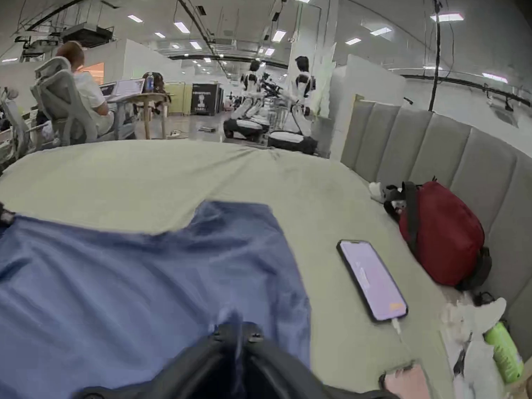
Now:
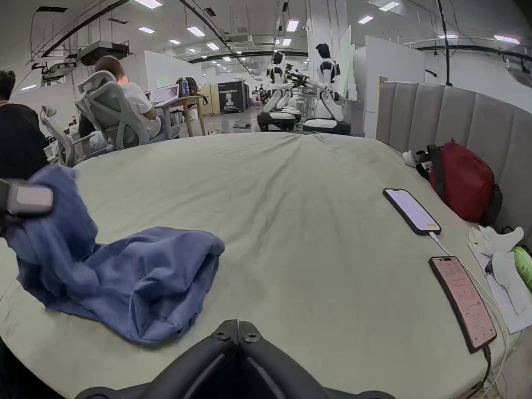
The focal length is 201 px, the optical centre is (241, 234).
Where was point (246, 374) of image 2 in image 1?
on the gripper
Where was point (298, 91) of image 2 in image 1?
[270, 102]
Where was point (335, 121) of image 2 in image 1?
[302, 136]
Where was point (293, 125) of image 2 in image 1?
[259, 135]
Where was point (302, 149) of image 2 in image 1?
[248, 168]
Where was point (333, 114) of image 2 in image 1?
[301, 129]
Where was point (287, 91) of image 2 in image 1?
[259, 100]
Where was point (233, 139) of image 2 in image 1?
[177, 147]
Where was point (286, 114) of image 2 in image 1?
[254, 123]
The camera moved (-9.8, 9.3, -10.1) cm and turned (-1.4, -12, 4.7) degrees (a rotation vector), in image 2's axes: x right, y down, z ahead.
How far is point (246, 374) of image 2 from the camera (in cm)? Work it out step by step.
Same point in image 1: it moves with the camera, so can't triangulate
Depth ≈ 7.5 cm
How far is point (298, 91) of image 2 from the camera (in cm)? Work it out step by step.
Same point in image 1: (270, 102)
Lens distortion: too large to triangulate
Depth ≈ 300.7 cm
